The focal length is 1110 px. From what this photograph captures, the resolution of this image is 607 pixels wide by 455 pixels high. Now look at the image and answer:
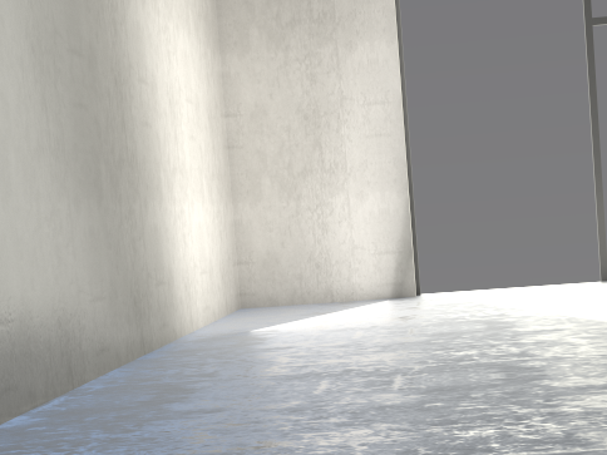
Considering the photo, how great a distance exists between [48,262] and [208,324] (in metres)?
2.60

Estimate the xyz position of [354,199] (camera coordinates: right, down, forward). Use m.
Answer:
(0.34, -0.18, 7.47)

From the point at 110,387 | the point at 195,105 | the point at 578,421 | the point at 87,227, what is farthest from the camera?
the point at 195,105

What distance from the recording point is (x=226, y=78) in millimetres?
7569

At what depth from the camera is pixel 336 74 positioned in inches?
294

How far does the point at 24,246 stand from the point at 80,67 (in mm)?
1056

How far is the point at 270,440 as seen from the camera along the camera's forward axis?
288 cm

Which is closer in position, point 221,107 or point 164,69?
point 164,69

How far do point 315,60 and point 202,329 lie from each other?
7.12ft

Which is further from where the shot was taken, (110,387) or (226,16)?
(226,16)

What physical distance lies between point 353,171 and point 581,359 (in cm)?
373

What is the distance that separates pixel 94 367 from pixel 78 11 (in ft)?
4.77

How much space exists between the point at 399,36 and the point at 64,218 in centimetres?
384

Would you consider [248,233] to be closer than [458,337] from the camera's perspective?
No

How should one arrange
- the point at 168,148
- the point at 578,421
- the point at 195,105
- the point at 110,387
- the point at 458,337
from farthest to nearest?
the point at 195,105
the point at 168,148
the point at 458,337
the point at 110,387
the point at 578,421

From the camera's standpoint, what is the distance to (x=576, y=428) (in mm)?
2717

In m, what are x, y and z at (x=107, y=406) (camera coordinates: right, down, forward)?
(-0.65, 0.60, 3.69)

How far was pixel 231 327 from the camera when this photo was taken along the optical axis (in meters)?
6.22

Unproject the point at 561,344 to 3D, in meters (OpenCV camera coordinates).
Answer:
(1.02, 0.46, 4.36)

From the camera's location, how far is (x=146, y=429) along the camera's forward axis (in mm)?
3203

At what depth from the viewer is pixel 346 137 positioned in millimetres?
7474

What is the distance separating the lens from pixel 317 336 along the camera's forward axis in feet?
17.7

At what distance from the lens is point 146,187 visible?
5444mm
